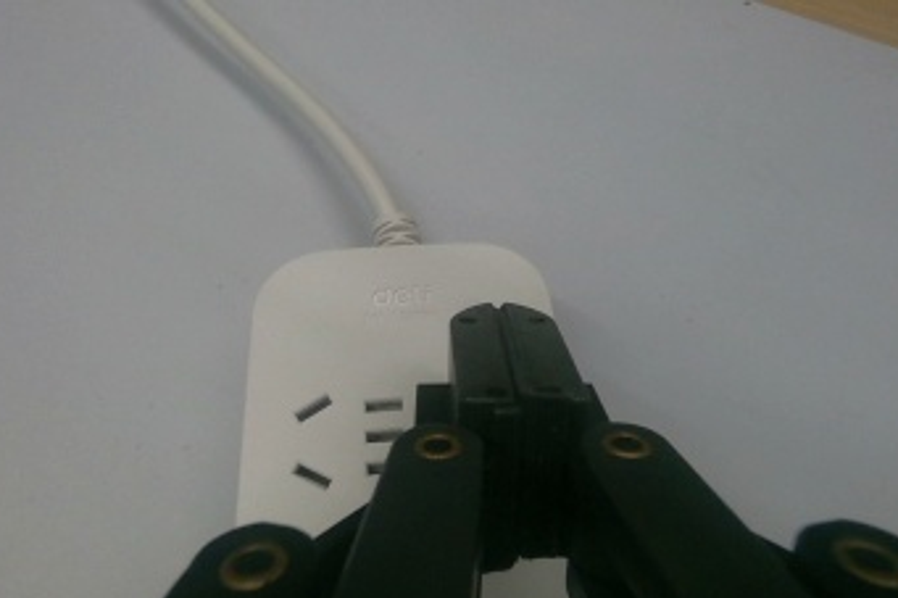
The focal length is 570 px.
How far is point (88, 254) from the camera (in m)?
0.166
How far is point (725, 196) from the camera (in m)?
0.187
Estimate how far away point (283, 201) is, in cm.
17.8
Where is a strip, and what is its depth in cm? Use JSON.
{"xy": [319, 356], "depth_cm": 12.0}
